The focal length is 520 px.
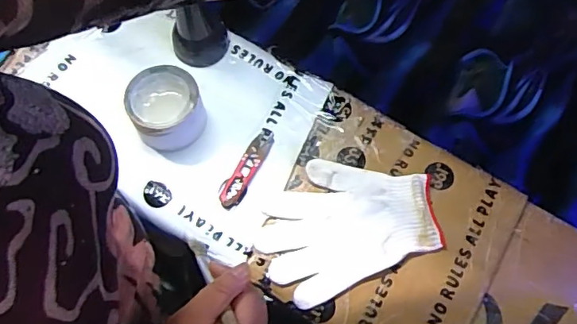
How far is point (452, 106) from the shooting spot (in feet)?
2.09

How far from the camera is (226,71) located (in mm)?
649

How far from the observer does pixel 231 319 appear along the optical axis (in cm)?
40.7

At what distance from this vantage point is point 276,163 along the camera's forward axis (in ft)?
1.95

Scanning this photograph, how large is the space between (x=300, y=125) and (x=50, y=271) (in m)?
0.38

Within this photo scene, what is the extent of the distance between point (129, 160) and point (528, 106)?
49.3 cm

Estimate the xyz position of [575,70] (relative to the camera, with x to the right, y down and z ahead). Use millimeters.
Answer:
(370, -118, 667)

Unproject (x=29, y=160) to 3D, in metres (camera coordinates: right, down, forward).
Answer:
(-0.124, -0.001, 0.248)

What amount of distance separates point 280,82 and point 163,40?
162 mm

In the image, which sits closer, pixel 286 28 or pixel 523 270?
pixel 523 270

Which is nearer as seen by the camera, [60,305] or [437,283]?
[60,305]

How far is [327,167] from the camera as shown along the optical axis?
591mm

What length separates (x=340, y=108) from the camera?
625mm

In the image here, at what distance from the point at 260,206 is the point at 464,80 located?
0.33 metres

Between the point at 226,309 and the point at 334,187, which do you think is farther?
the point at 334,187

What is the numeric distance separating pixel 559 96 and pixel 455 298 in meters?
0.31

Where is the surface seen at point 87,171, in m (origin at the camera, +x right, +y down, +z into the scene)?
(-0.117, 0.006, 0.300)

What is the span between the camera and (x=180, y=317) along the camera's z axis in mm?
412

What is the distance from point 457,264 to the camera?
55.3 cm

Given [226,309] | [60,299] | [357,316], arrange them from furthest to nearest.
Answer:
[357,316] > [226,309] > [60,299]

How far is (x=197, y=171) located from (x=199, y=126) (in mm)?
56

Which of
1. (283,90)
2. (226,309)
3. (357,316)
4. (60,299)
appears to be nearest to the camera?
(60,299)

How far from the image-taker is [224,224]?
567 mm
